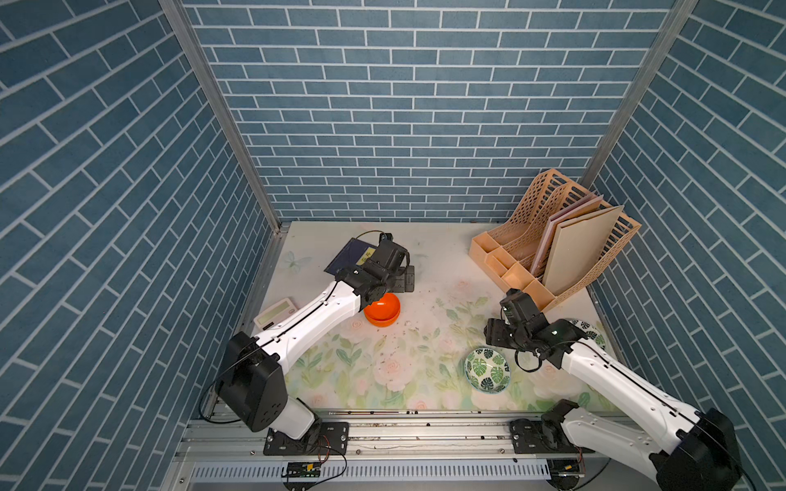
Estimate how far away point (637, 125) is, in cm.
88.0
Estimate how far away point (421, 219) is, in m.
1.262
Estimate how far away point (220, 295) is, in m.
0.909
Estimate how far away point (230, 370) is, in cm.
44.0
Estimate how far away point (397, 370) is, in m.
0.861
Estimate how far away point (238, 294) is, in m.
1.015
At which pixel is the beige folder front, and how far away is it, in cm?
(580, 242), 103.7 cm
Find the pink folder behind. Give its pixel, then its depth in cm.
(539, 264), 93.9 cm
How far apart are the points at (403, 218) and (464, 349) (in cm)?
59.0
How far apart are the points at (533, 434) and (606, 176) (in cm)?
83.7
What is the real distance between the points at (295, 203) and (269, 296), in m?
0.386
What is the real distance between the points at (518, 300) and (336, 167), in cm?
76.8
